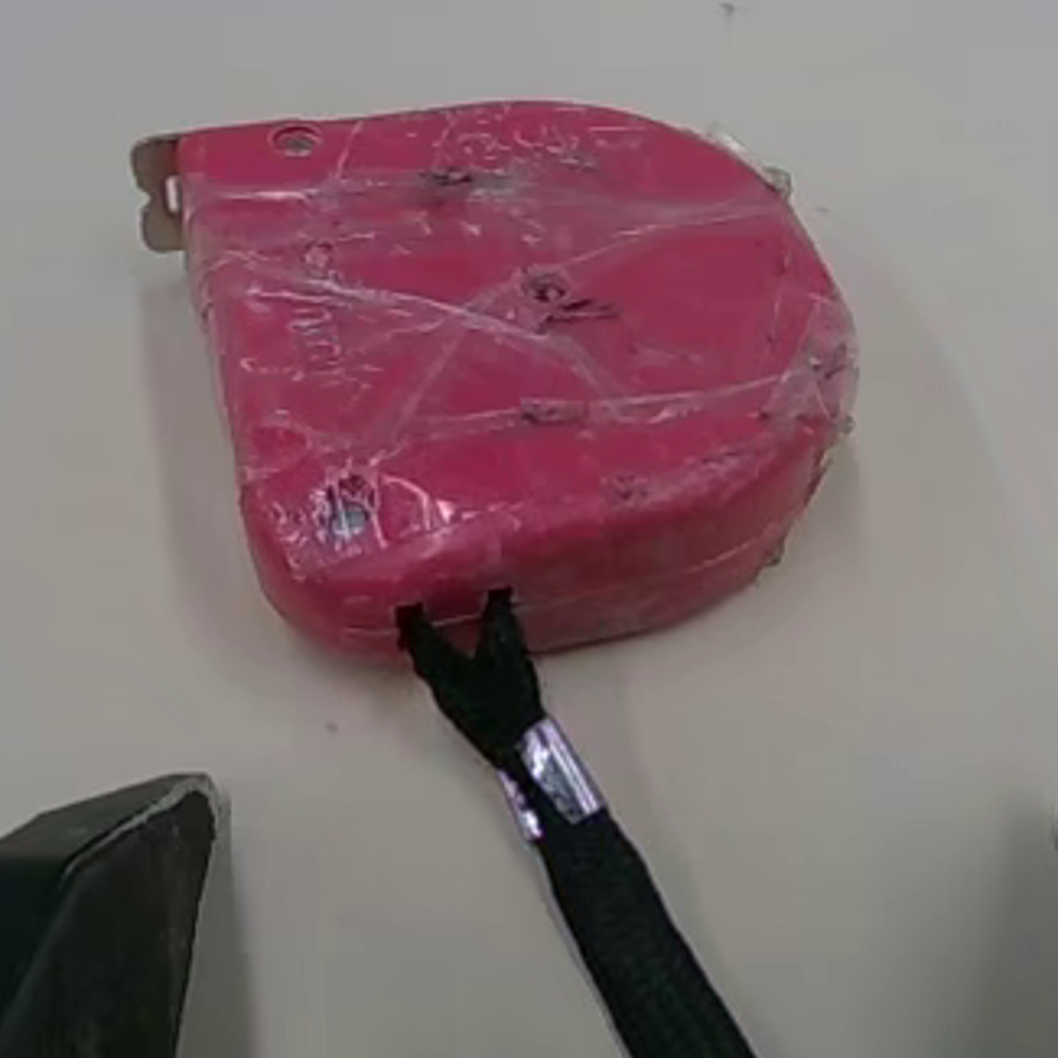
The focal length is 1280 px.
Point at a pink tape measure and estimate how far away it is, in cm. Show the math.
Position in the image: (502, 353)
Opposite edges: (222, 403), (848, 347)
Apparent size = √((848 - 222)² + (403 - 347)²) = 628 px
True size ≈ 5.3 cm
Depth = focal length × true size / apparent size = 1280 × 5.3 / 628 = 10.8 cm
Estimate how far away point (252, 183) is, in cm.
11.8
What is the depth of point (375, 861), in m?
0.100
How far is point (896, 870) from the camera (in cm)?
10.1
